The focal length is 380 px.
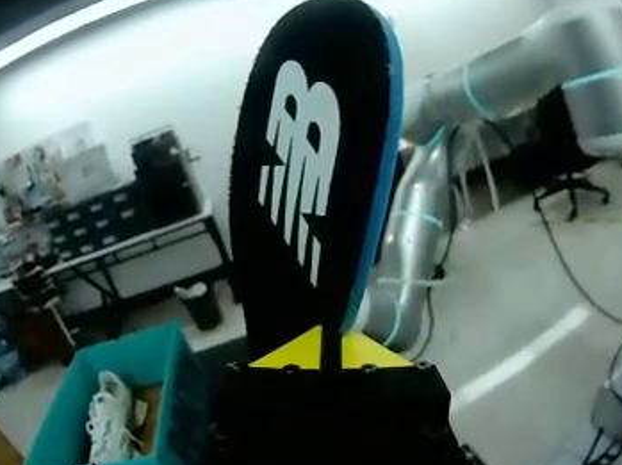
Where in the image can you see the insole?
(312, 166)

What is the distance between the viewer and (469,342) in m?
1.687

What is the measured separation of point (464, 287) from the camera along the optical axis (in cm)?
211.7

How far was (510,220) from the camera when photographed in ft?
8.602

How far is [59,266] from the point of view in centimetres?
247.7

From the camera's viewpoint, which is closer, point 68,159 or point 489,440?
point 489,440

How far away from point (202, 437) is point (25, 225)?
3.139 meters

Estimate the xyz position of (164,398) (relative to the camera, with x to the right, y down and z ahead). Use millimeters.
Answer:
(-242, 279, 549)

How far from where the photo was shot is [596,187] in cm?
231.0

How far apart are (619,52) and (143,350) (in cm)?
99.6

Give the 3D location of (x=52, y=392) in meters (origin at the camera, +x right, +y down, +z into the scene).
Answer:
(-1.895, 1.242, 2.109)

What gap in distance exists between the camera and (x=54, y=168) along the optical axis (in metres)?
2.688

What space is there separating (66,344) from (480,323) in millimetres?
3056

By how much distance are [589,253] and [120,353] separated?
241.7 centimetres

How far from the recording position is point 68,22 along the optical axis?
2.063 metres

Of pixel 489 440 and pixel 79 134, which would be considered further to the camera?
pixel 79 134

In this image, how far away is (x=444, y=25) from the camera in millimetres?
3123

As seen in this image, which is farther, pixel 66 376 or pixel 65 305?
pixel 65 305
